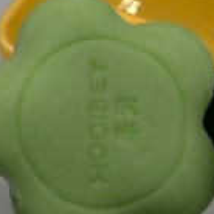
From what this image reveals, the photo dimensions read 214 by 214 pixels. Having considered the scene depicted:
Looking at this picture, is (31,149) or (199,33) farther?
(199,33)

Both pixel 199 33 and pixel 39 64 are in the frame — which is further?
pixel 199 33

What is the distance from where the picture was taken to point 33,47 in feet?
0.24

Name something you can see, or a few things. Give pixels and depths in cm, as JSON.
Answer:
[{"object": "green soap", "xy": [93, 131], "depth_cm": 7.3}]

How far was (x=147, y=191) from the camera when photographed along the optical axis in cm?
7.6

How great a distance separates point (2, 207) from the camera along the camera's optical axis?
0.17 metres

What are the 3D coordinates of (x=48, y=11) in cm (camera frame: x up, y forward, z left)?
(2.2, 7.5, 1.3)

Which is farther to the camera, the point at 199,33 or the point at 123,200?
the point at 199,33

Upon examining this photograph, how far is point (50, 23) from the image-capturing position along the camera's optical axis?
0.241ft

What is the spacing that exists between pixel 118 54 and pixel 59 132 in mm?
21

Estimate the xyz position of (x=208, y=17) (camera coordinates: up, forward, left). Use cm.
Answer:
(5.3, 20.7, -5.9)

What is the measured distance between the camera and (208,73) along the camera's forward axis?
0.09 m

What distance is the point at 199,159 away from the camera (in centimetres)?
8.1

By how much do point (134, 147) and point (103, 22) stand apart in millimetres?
28

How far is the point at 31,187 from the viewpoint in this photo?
0.236ft

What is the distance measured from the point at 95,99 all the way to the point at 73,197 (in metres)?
0.02

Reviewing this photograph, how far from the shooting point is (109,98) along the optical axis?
0.07 meters
